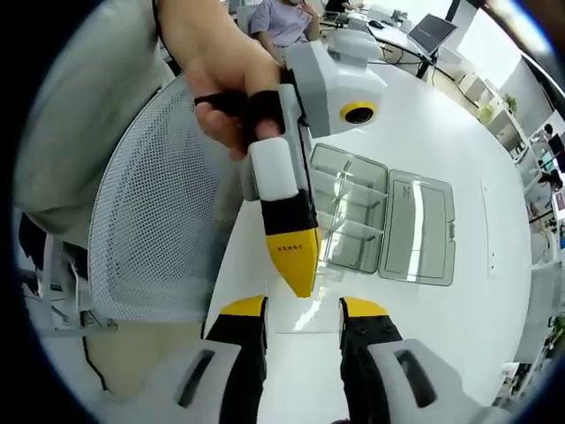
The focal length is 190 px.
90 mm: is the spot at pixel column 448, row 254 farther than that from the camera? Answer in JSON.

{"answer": true}

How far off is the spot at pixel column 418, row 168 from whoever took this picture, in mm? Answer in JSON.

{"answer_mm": 324}

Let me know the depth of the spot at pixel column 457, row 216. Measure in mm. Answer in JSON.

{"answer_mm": 300}

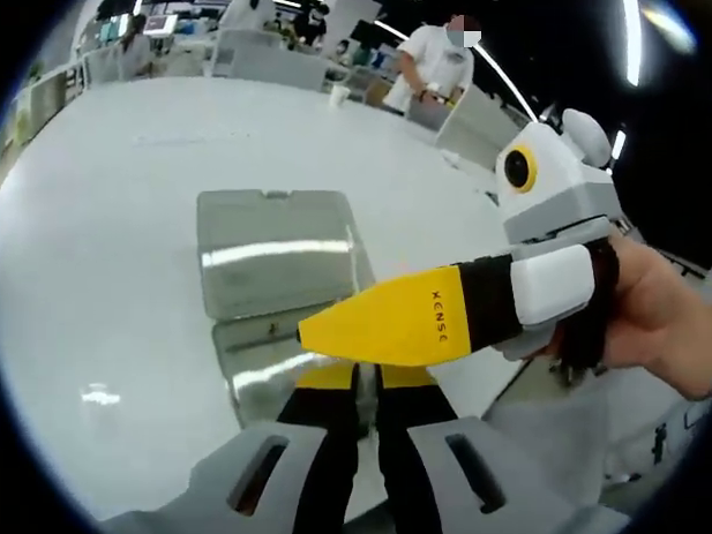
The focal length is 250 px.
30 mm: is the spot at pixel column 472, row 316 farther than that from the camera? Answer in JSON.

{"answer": true}

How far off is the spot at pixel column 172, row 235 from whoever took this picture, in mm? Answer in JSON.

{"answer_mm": 225}

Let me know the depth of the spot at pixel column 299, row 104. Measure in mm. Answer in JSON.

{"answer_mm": 668}

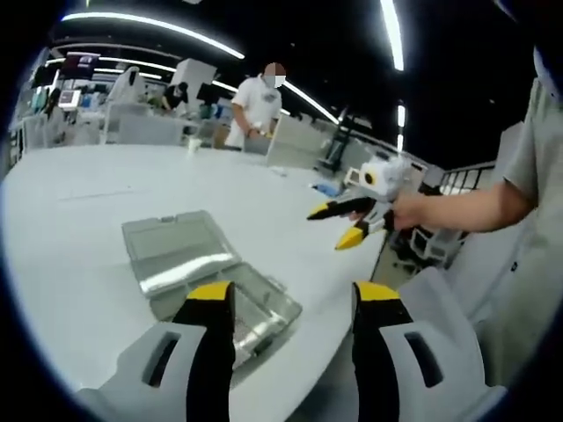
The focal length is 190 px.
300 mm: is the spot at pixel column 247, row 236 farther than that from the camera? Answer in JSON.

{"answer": true}

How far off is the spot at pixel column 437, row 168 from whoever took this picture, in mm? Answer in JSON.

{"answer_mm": 4105}

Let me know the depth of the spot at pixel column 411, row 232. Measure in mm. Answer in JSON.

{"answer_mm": 2284}

